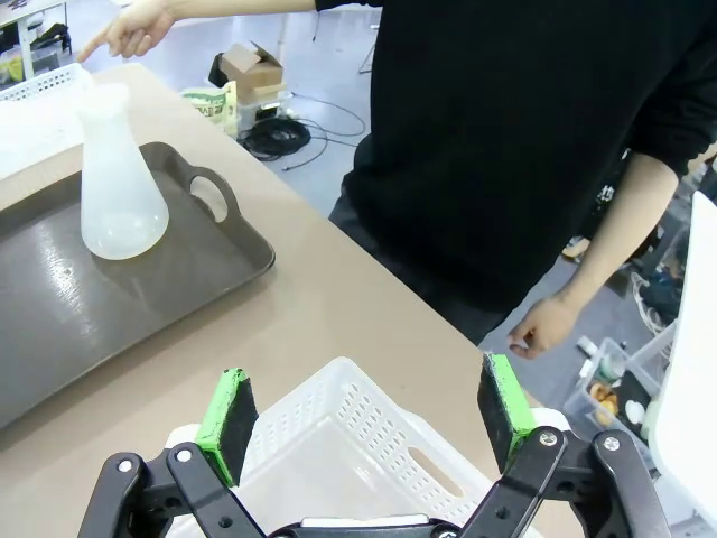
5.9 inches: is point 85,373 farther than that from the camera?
yes
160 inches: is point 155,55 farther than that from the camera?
no
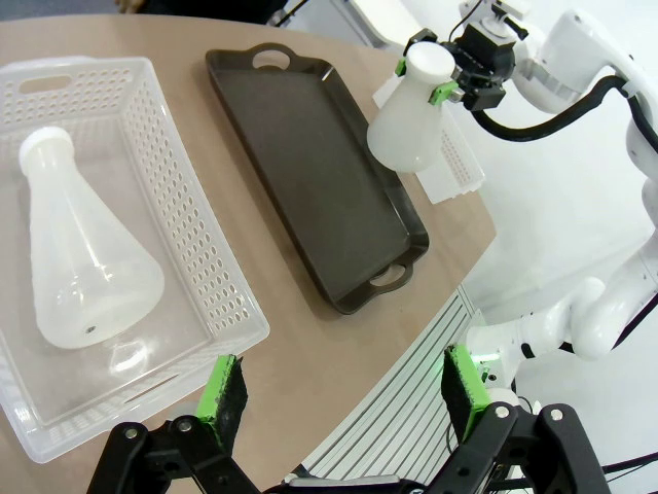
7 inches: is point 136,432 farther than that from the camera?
no
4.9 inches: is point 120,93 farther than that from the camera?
yes
